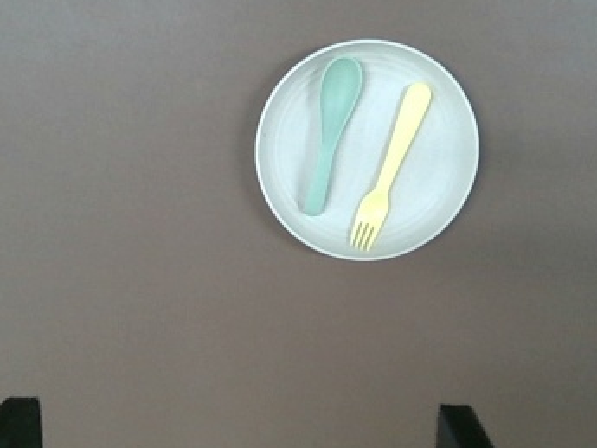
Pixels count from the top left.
1. Distance of the point at (225,336) from the lens, in millimetres? Digits only.
663
2. Tell me the distance from the viewpoint to the point at (495,405). Give it in millimetres. Digits only.
681
3. Guess how far the point at (580,267) is from the lens. Give it in millimetres. Digits only.
649
4. Estimate how far from the lens the point at (327,405) is. Give it in millimetres. Digits only.
680
